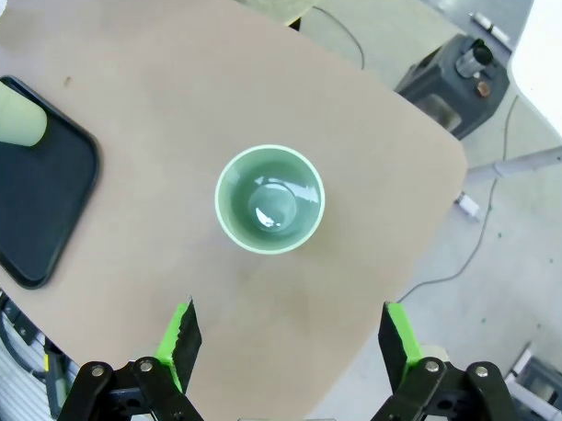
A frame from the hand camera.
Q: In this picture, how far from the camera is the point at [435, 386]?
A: 9 cm.
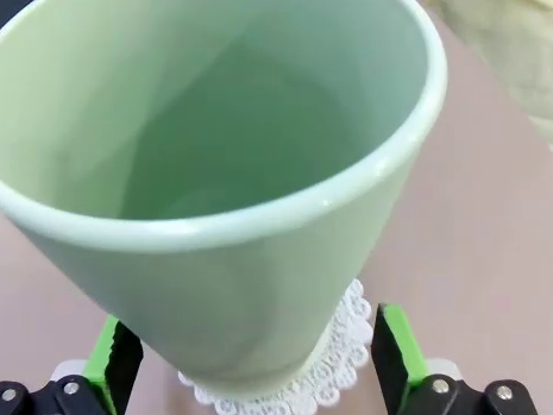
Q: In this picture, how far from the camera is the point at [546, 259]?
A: 21 cm.
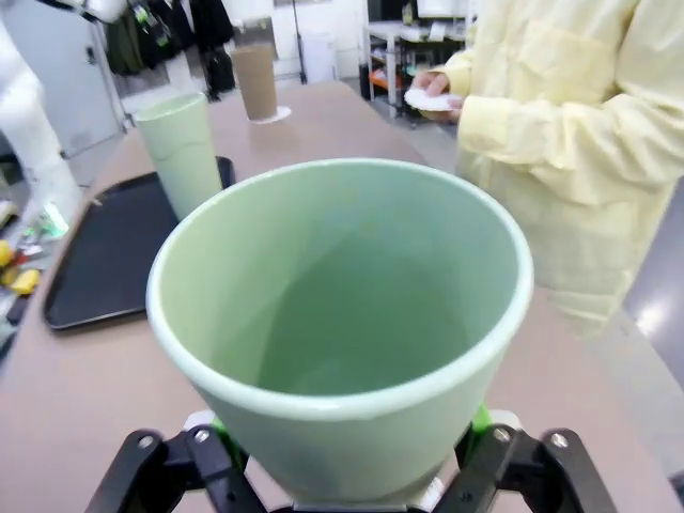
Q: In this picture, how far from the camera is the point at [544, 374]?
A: 28 cm.
